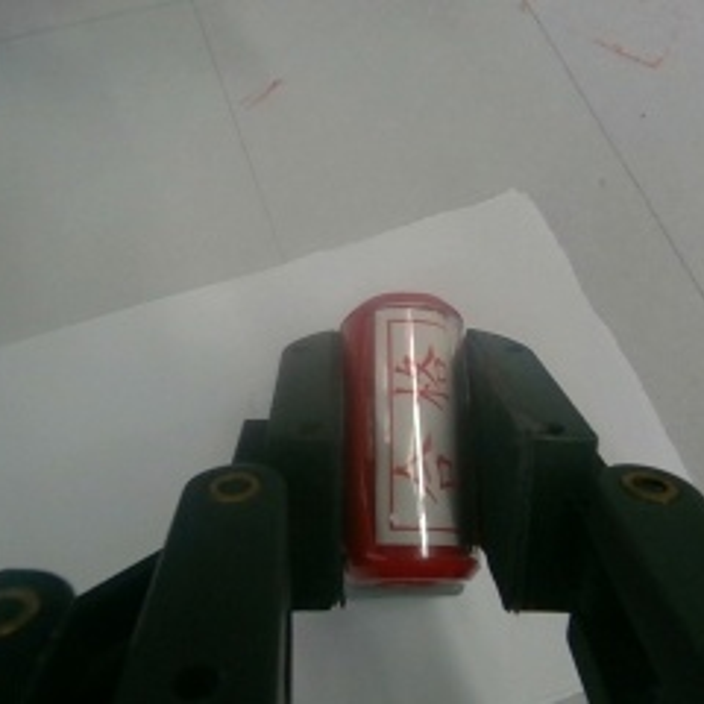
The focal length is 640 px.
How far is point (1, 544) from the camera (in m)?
0.12
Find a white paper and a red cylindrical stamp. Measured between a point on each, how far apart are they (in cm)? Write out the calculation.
White paper: pixel (74, 418), depth: about 13.4 cm
Red cylindrical stamp: pixel (409, 541), depth: about 8.2 cm
Difference across the image: about 6.6 cm
Depth difference = 13.4 - 8.2 = 5.2 cm
Straight-line distance = sqrt(difference across the image^2 + depth difference^2) = sqrt(6.6^2 + 5.2^2) = 8.4 cm
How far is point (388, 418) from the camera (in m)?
0.09
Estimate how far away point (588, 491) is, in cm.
7.2
